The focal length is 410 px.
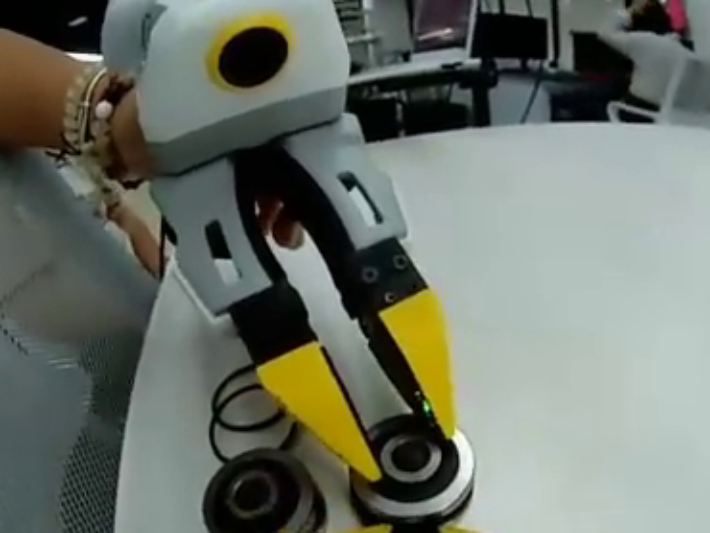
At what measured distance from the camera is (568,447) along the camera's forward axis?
0.417 ft

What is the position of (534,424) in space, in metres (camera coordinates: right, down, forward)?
(0.070, 0.062, 0.140)

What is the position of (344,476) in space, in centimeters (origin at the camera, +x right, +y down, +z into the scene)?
(-0.6, 7.8, 13.7)

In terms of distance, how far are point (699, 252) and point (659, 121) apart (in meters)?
1.596

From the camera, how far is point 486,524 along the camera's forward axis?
109mm

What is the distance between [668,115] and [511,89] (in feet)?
2.783

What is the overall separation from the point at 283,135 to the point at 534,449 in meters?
0.154

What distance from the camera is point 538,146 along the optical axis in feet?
1.649

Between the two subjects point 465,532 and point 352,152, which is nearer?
point 465,532

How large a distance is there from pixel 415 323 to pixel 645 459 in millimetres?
106

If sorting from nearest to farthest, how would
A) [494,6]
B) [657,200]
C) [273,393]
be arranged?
[273,393], [657,200], [494,6]

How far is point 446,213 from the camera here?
1.077 feet

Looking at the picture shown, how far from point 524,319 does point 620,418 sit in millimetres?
77

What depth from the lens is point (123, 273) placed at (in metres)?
0.291

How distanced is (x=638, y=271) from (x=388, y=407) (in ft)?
0.622

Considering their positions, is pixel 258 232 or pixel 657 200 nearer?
pixel 258 232

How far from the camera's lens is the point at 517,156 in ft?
1.530

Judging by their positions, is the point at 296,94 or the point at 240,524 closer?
the point at 240,524

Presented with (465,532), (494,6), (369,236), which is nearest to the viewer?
(465,532)

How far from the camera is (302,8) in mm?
112

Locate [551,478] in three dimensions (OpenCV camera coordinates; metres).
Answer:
(0.069, 0.075, 0.118)

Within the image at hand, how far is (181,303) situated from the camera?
0.899 feet

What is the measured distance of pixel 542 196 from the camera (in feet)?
1.122
